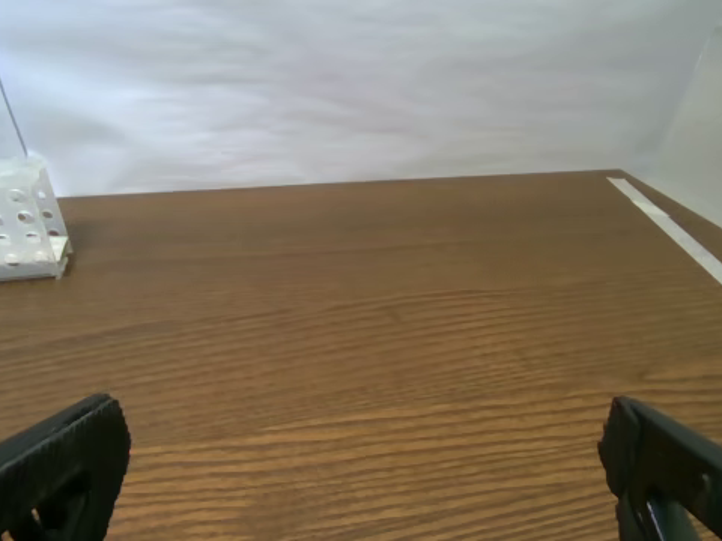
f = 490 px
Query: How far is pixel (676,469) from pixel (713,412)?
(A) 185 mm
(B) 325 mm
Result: B
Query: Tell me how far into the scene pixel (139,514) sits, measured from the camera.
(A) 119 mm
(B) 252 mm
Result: B
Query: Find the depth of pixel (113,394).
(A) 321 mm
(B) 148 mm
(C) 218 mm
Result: A
